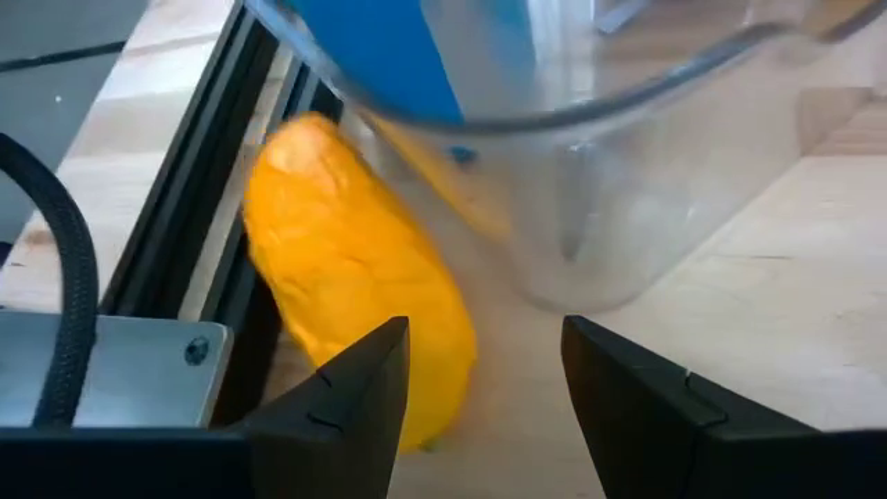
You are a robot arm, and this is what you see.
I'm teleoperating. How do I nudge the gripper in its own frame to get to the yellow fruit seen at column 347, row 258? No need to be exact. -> It needs 36 millimeters to the left, 15 millimeters up and 12 millimeters forward.
